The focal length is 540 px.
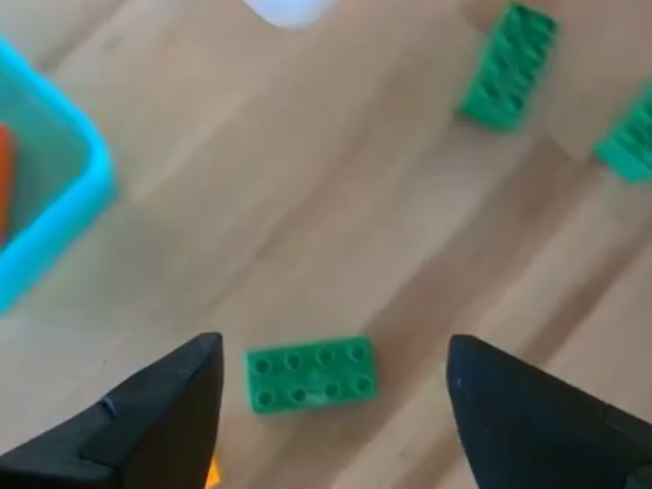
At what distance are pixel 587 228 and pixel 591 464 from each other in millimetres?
274

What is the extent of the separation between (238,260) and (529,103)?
0.617 feet

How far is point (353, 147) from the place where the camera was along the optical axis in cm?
30.4

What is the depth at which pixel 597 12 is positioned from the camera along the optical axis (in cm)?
33.0

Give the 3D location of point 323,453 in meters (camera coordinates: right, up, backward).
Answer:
(-0.002, -0.110, -0.280)

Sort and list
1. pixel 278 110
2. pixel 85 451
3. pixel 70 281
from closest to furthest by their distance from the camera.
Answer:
pixel 85 451 → pixel 70 281 → pixel 278 110

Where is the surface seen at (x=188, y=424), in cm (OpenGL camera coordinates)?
(-2.1, -2.7, -7.9)

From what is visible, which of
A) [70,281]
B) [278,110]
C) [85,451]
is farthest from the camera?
[278,110]

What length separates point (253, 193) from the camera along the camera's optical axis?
0.29m

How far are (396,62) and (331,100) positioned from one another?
44 mm

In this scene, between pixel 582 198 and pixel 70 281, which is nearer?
pixel 70 281

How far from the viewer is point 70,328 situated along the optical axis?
27.6 cm

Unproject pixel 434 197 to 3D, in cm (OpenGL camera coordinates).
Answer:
(6.0, 2.6, -30.5)

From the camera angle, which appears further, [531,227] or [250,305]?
[531,227]

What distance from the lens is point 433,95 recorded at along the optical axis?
1.026 feet

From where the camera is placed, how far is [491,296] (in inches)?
11.83

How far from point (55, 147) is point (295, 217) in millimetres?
136

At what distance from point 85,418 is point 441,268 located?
25.1 centimetres

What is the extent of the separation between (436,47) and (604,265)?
6.12 inches

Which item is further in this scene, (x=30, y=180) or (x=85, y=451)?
(x=30, y=180)

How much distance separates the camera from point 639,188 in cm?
31.7

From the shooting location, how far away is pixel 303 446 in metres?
0.28

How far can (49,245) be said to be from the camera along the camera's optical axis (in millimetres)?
254
